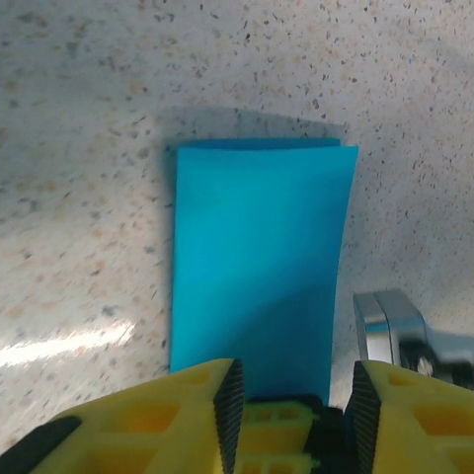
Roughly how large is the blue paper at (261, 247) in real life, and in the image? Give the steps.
Real span ≈ 12.6 cm
Edges: (252, 396), (268, 140)
Span in pixels = √((268 − 252)² + (396 − 140)²) = 256 px
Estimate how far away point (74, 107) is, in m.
0.114
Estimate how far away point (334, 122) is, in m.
0.189
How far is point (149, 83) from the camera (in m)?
0.127
